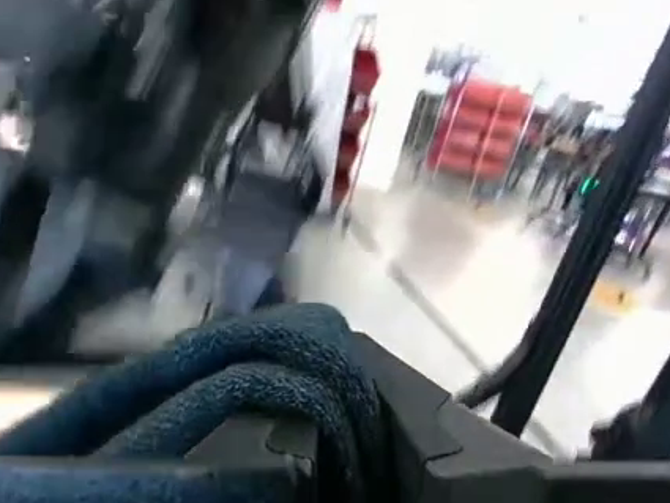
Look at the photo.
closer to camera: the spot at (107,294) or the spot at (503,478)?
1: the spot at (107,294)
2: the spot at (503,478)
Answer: 2
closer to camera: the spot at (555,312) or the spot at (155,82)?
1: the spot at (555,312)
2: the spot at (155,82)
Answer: 2
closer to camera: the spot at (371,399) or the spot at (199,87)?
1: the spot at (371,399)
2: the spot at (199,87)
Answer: 1
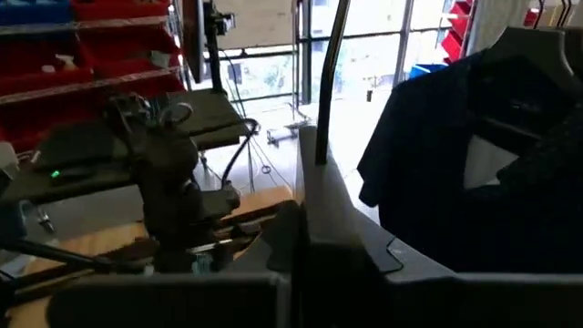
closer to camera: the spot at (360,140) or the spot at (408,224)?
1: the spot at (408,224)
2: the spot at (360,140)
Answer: 1
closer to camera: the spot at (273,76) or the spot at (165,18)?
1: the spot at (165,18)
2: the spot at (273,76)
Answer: 1
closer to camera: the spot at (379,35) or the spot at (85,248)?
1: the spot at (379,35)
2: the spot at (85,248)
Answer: 2
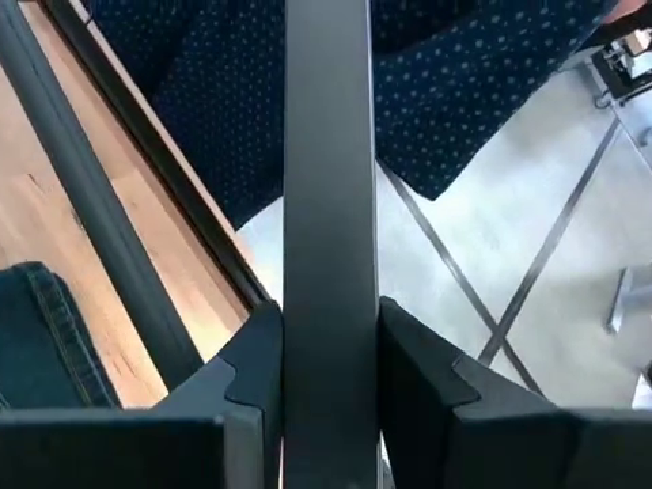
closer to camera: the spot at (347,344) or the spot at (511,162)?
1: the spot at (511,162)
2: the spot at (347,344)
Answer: 2
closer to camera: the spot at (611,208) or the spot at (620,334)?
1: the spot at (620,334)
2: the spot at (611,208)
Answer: 1
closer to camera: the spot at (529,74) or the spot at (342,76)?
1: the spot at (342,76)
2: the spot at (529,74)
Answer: 1
